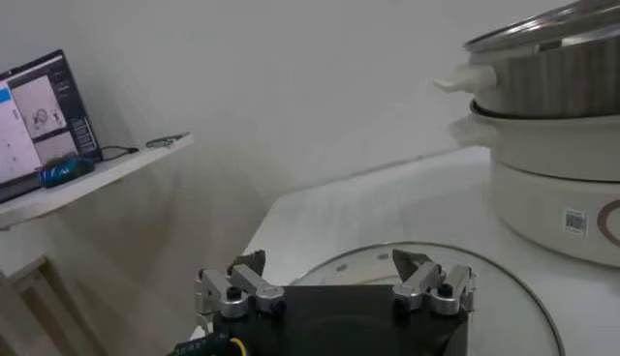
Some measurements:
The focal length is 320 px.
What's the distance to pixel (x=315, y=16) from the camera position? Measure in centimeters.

Approximately 64.0 cm.

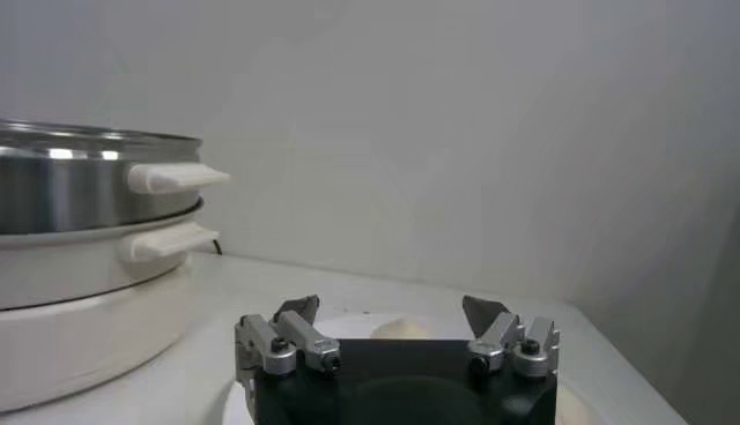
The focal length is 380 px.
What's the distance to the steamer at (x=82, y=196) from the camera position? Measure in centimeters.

Approximately 28.4 cm.

